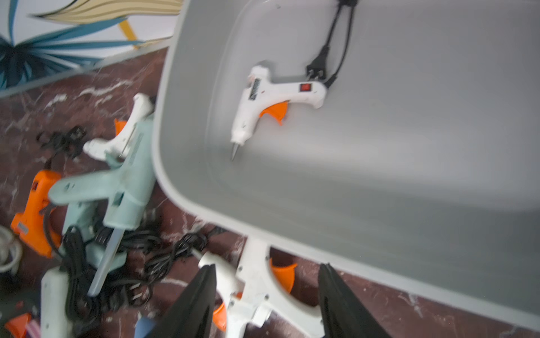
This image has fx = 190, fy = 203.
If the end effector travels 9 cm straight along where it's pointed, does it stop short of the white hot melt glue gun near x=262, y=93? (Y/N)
Y
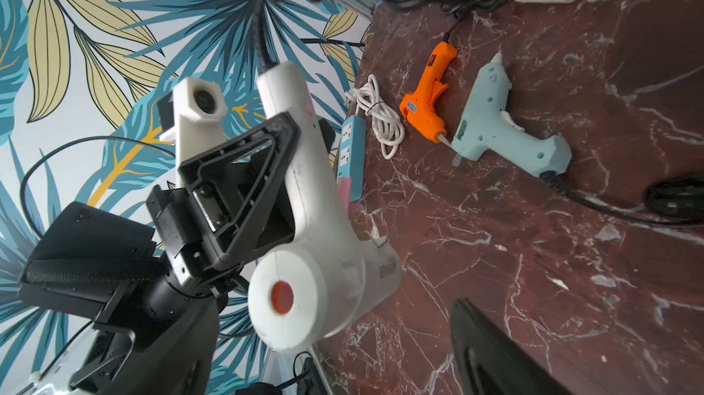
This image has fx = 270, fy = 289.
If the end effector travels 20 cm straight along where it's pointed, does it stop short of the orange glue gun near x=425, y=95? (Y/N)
Y
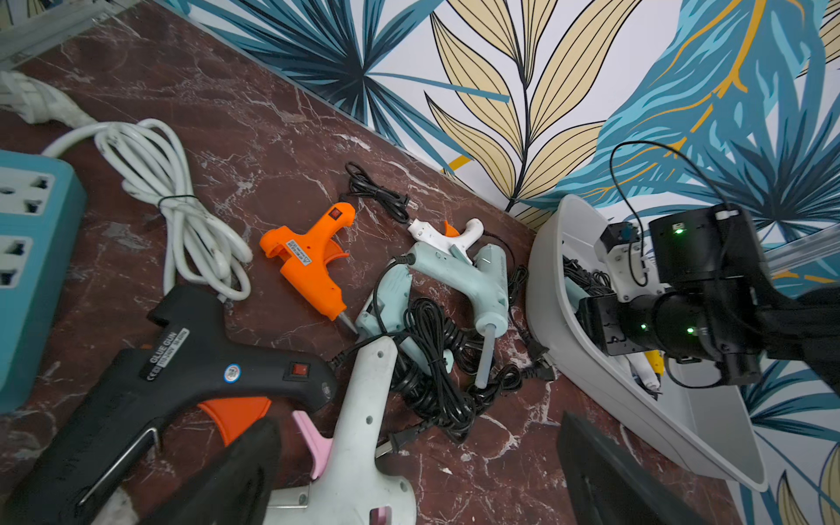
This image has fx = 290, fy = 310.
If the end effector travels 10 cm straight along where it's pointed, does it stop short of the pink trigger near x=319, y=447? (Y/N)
N
